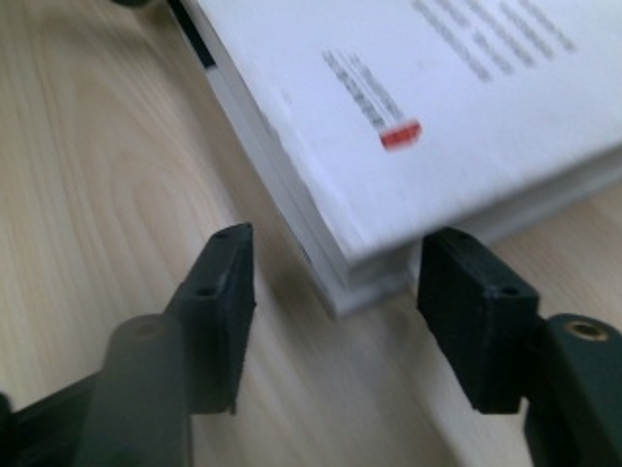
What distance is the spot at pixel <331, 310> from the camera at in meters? Maybe 0.112 m.
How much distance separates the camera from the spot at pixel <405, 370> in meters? Estimated at 0.106 m.
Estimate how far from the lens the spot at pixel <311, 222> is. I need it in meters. Somewhere near 0.103 m.
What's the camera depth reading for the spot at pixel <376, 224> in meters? About 0.092 m from the camera.
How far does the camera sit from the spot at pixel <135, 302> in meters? The camera is 0.110 m from the spot at pixel <135, 302>.
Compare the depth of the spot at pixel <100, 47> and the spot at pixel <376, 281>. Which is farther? I think the spot at pixel <100, 47>.
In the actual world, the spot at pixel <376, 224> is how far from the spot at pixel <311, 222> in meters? I'd say 0.018 m.
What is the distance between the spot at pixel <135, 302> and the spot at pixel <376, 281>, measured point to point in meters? ~0.064 m
